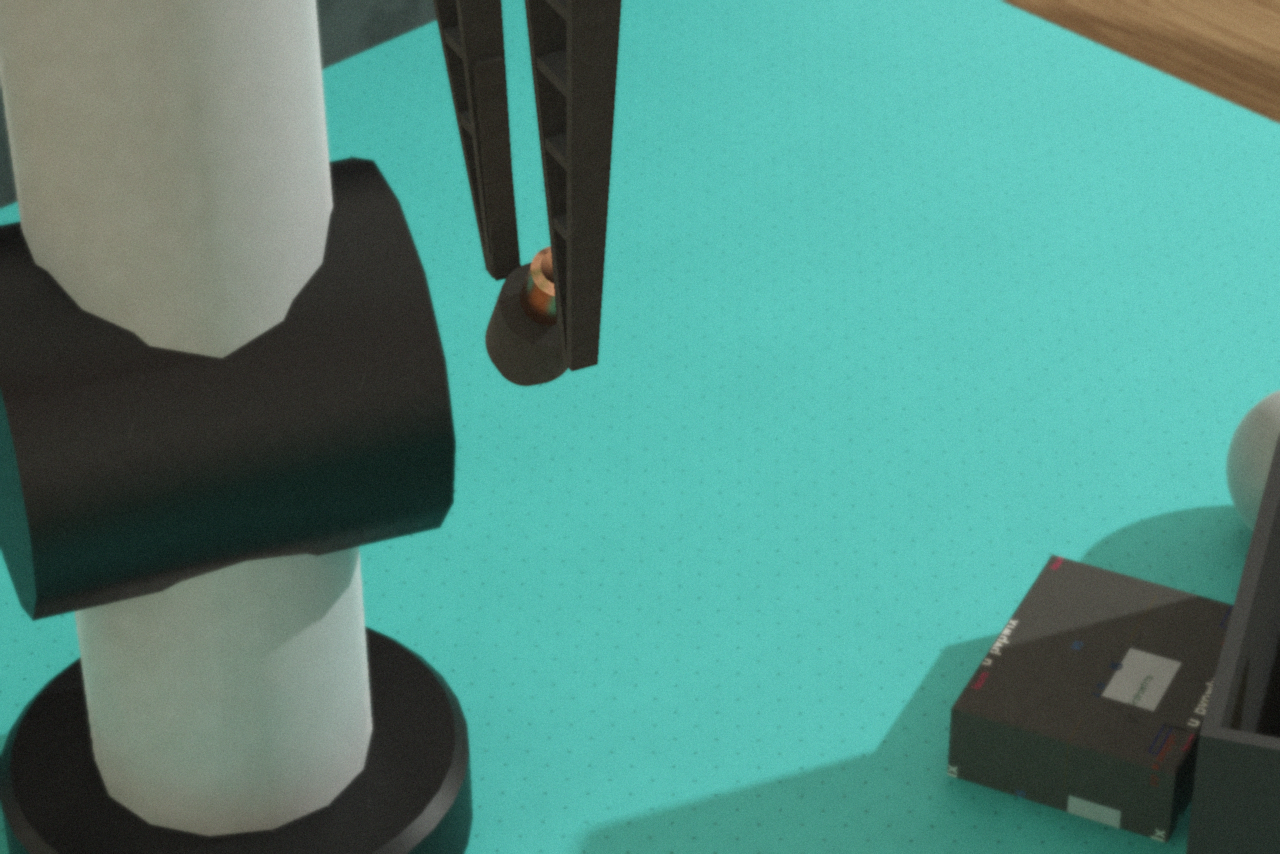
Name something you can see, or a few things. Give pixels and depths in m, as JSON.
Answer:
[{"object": "plug", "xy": [526, 325], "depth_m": 0.554}]

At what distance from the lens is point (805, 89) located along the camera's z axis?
138.7 centimetres

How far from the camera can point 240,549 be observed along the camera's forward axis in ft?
2.917

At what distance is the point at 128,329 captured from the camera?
0.859 m

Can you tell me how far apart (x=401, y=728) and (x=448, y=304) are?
29.3cm

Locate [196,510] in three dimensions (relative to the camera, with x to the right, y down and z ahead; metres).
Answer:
(-0.117, 0.022, 0.872)

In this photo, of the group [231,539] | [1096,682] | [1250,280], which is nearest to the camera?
[231,539]

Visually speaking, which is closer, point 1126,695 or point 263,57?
point 263,57

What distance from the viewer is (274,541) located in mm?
892

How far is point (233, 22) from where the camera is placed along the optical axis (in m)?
0.819

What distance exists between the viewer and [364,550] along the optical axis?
1126mm

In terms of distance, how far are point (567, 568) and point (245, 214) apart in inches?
11.72

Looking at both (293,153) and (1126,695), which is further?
(1126,695)

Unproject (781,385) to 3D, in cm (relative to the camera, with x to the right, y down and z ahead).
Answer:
(5.2, -1.5, 120.6)

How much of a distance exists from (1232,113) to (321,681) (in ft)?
1.902

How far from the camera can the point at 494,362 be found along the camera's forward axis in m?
0.566

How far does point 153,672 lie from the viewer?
36.41 inches

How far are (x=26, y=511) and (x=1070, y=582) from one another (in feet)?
1.193
